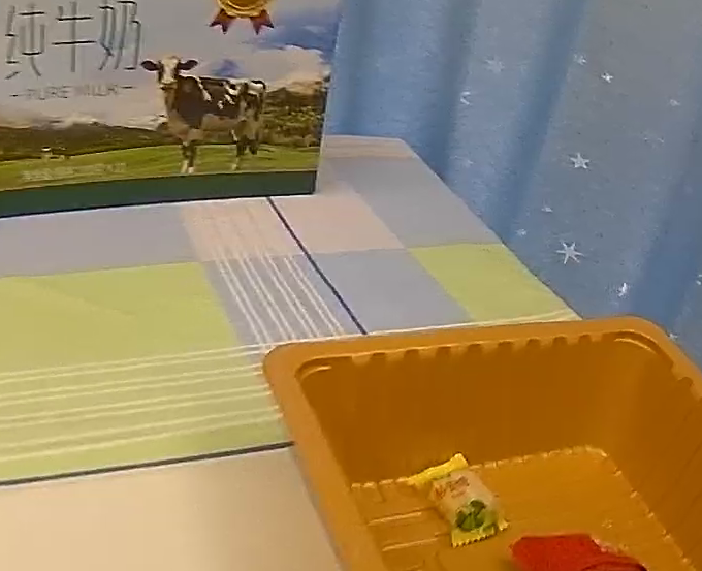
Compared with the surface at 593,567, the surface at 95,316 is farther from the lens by 5.6 inches.
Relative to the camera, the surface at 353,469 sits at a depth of 13.5 inches.
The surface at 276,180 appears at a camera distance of 23.3 inches.
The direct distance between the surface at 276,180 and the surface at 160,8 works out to 6.4 inches.
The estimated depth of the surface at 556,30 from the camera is 29.7 inches.
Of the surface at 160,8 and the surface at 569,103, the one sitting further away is the surface at 569,103.
